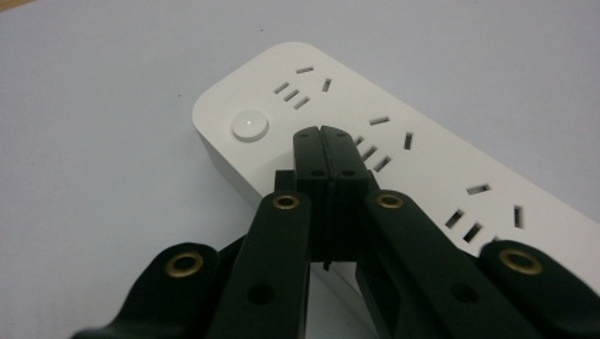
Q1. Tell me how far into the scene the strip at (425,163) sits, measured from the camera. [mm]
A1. It's roughly 108 mm from the lens.

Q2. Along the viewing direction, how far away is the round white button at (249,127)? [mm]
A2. Somewhere near 119 mm.

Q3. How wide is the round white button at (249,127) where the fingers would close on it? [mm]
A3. About 14 mm, judging by the image.

